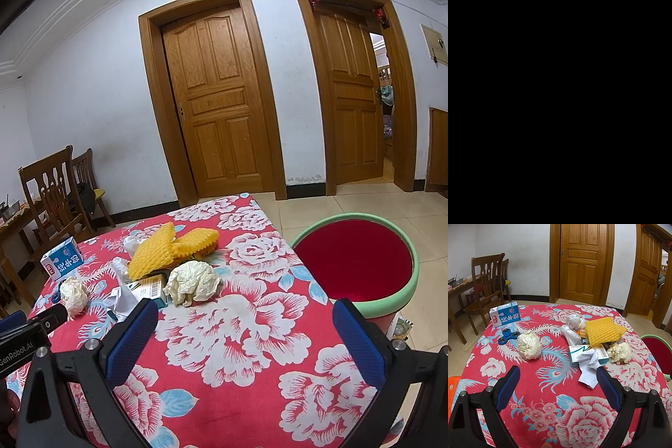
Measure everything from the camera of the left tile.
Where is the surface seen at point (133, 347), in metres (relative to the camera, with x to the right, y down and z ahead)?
(-0.042, 0.054, 0.077)

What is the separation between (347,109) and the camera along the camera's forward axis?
1527 mm

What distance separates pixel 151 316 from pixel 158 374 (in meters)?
0.130

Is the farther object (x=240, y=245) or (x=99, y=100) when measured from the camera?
(x=99, y=100)

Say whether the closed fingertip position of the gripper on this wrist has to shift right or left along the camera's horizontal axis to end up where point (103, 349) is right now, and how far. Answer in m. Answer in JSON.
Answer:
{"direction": "left", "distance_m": 0.062}

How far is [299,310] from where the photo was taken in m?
0.206

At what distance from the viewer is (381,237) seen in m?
0.334

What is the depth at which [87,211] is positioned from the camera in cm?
172.1

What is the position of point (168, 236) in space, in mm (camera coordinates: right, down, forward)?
(-77, 16, 287)

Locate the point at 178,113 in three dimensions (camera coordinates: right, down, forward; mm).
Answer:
(-454, -1073, 1828)

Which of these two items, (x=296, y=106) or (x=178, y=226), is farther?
(x=296, y=106)

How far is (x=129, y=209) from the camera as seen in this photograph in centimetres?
212.9

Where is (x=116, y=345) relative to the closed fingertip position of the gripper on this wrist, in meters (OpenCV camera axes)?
(-0.058, 0.002, -0.058)

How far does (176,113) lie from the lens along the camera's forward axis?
5.960 feet

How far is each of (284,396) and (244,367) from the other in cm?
4.9

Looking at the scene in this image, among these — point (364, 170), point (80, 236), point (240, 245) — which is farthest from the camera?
point (364, 170)

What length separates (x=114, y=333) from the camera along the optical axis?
0.240 ft

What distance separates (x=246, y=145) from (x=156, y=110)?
2.852 feet

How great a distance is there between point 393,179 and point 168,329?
100.58 inches

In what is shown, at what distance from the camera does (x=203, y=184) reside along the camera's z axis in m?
2.141

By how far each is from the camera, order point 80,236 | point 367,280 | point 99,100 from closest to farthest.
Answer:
1. point 367,280
2. point 80,236
3. point 99,100

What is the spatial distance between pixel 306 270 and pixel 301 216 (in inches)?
51.41

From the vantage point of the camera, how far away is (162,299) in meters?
0.253

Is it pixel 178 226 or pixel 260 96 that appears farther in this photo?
pixel 260 96

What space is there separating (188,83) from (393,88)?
196.7 centimetres

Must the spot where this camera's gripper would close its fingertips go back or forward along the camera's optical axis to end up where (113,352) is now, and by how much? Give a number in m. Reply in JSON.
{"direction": "back", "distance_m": 0.063}

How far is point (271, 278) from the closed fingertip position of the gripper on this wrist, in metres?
0.147
